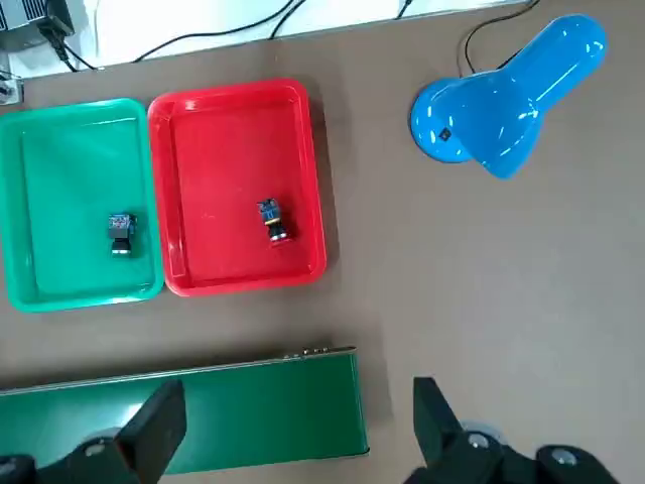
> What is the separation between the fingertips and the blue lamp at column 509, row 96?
Around 310 mm, I'd say.
